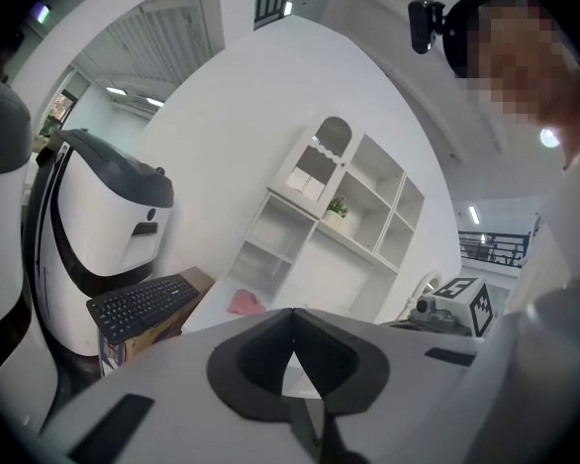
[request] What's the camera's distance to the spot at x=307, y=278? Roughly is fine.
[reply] It's roughly 98 cm from the lens.
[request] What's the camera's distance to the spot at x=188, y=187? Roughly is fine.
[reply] It's roughly 82 cm from the lens.
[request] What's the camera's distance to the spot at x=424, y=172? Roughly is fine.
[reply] It's roughly 117 cm from the lens.
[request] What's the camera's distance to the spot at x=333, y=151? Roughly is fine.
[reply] It's roughly 73 cm from the lens.
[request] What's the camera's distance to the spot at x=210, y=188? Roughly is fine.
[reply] It's roughly 84 cm from the lens.
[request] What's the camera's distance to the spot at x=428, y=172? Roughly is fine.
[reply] It's roughly 119 cm from the lens.
